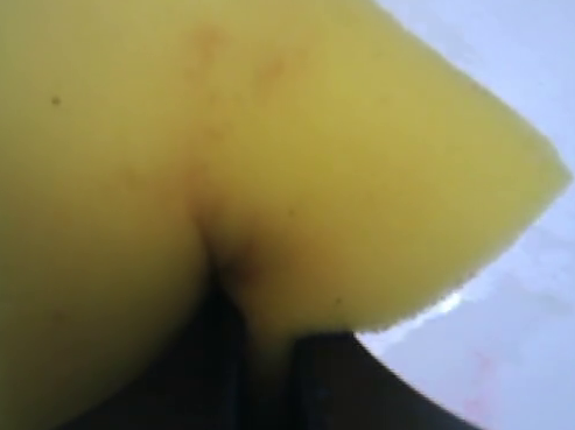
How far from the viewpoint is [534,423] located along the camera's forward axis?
7.51 inches

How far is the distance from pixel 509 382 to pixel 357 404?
12.6 centimetres

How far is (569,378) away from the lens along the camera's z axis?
7.51 inches

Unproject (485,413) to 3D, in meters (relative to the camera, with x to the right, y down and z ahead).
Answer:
(0.060, 0.060, 0.184)

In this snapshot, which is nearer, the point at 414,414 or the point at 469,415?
the point at 414,414

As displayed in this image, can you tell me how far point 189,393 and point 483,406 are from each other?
134 mm

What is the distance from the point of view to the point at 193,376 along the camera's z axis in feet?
0.269

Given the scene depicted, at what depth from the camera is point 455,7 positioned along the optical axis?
0.151 m

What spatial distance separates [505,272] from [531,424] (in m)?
0.053

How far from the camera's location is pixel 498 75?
6.26 inches

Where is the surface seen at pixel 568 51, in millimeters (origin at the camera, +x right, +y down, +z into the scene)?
(78, -46, 164)

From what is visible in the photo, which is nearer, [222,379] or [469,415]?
[222,379]

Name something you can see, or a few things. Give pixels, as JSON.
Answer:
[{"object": "sponge", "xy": [237, 128]}]

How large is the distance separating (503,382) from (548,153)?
0.071m

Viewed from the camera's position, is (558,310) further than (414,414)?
Yes

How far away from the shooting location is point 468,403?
18.2 centimetres

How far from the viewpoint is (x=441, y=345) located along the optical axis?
0.571ft

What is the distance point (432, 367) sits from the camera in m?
0.175
